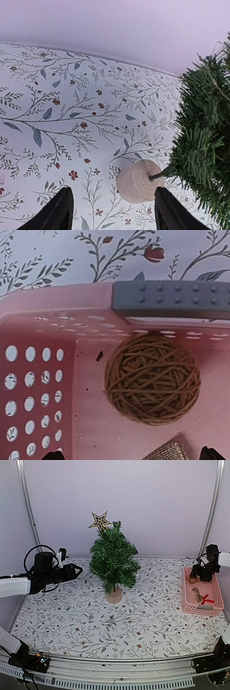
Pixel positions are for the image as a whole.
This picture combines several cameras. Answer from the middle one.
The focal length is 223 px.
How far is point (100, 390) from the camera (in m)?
0.164
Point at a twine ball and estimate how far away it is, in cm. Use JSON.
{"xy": [153, 379], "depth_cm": 10.2}
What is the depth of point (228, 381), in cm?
14.3
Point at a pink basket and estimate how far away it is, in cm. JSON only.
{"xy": [35, 402], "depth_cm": 12.5}
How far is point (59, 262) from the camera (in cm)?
18.2
